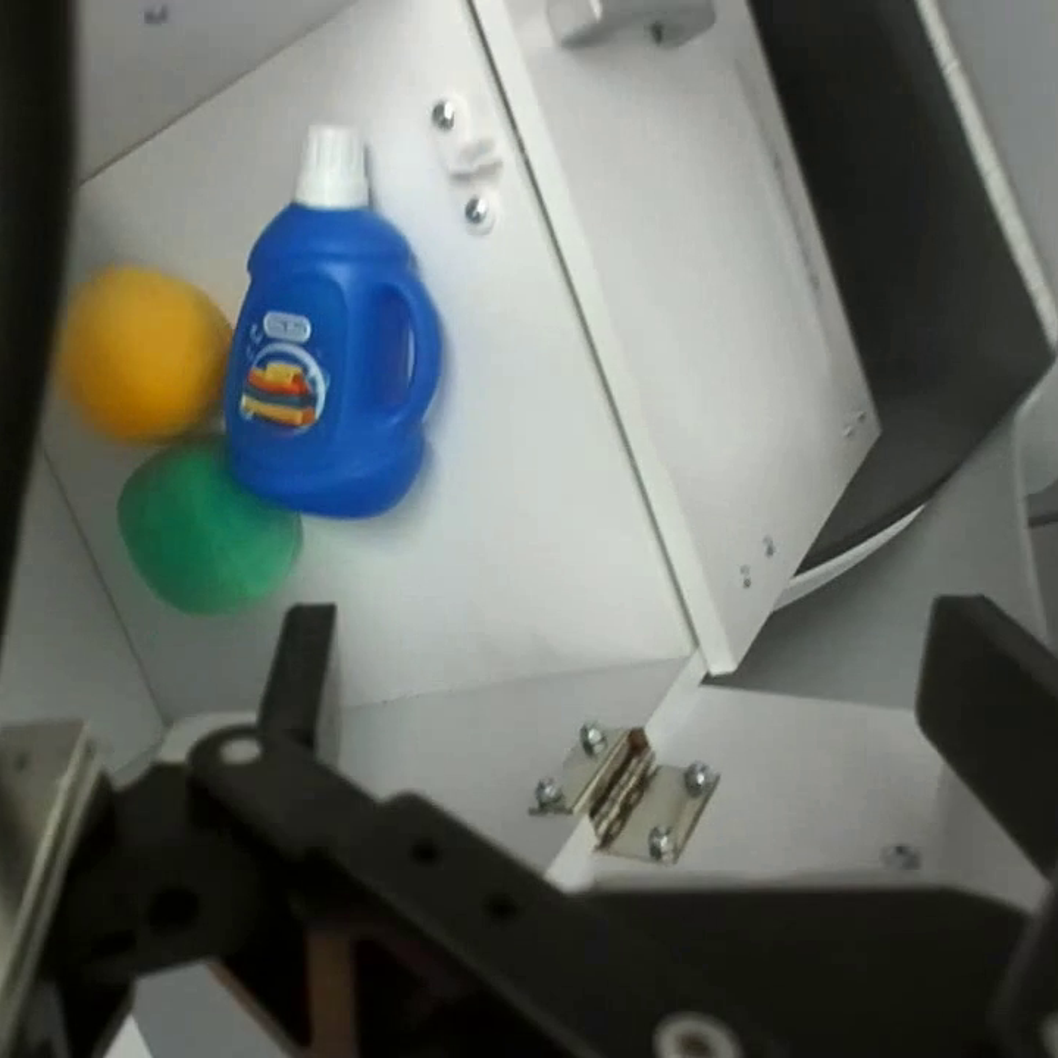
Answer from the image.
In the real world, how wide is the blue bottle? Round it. I'd estimate 7 cm.
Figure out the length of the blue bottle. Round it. It's about 11 cm long.
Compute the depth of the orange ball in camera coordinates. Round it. Its depth is about 37 cm.
